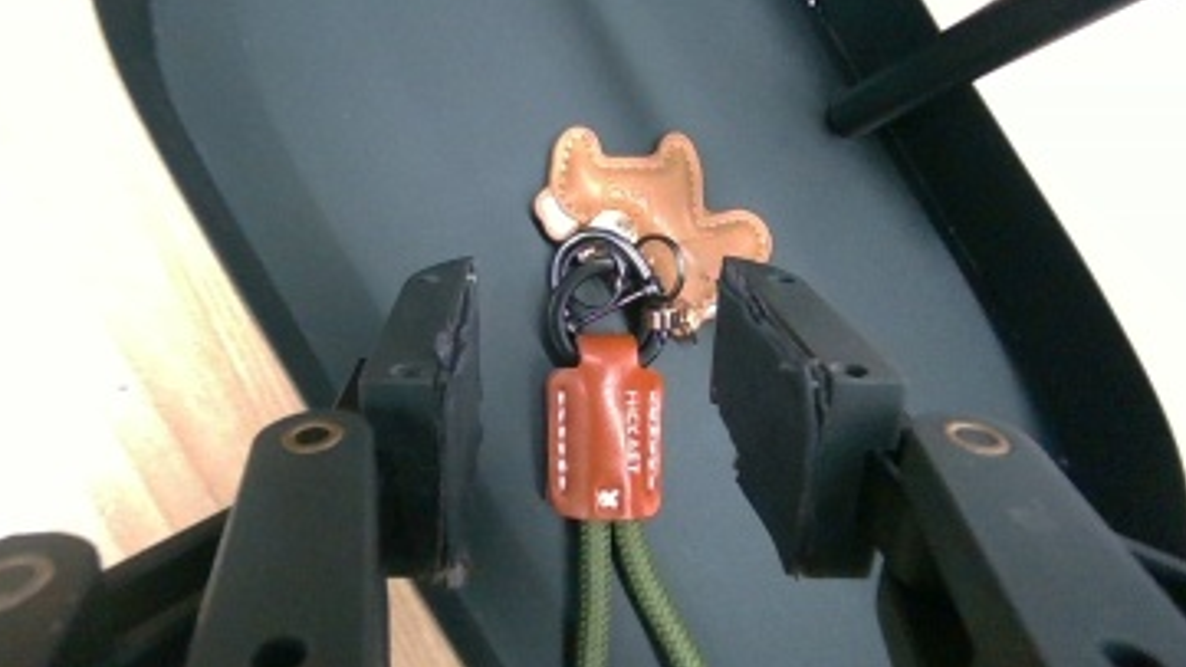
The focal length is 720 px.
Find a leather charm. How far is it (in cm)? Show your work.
Position in the image: (602, 392)
Edges: (604, 336), (604, 517)
Apparent span = 517 - 336 = 181 px
True span ≈ 3.9 cm
Distance from the camera = focal length × true span / apparent span = 720 × 3.9 / 181 = 15.5 cm
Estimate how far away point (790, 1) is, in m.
0.18
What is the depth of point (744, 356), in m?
0.09
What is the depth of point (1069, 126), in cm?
19.2
